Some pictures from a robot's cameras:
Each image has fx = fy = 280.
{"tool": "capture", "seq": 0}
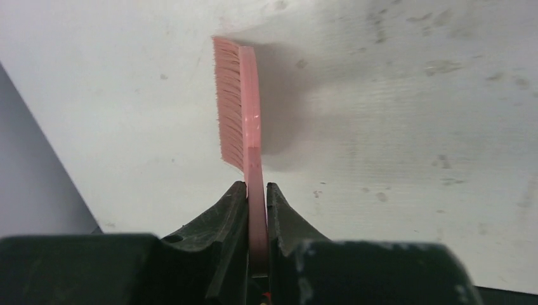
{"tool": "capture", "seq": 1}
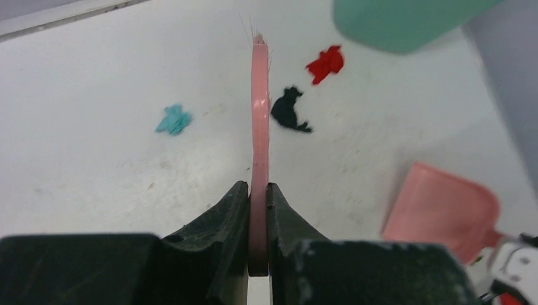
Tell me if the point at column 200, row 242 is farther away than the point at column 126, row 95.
No.

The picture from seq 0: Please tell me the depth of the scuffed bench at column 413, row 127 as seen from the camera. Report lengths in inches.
8.7 in.

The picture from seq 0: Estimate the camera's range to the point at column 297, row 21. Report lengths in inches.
8.2 in.

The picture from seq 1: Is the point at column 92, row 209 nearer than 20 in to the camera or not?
Yes.

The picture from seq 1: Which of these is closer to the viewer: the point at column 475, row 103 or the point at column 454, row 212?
The point at column 454, row 212.

